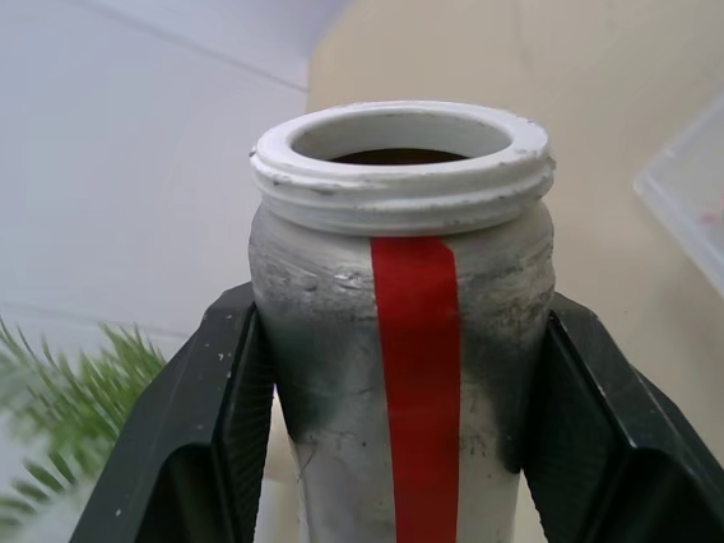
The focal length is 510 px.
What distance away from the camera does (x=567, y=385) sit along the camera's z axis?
0.069 meters

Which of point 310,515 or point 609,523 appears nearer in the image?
point 609,523

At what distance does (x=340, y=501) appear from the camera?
80 mm

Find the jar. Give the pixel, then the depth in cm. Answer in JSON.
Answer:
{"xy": [403, 338], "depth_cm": 6.2}

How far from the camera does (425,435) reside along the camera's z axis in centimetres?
7.0

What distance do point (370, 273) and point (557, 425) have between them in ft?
0.118

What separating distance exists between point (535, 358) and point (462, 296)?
2.1 cm

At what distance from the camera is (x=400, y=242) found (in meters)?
0.060

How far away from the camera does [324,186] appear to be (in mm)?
59

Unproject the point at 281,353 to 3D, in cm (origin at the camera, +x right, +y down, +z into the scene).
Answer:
(-1.2, 1.2, 7.5)

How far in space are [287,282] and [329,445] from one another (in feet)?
0.087

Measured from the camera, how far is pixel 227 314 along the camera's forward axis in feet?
0.251

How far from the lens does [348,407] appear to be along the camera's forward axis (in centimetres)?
7.0

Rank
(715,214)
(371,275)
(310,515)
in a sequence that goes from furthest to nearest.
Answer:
(715,214), (310,515), (371,275)

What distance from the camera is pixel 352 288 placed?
0.202ft

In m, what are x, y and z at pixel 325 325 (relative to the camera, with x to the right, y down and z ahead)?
(-0.005, 0.007, 0.065)

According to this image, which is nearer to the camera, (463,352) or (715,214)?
(463,352)

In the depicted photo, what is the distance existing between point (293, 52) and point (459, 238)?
0.783 meters
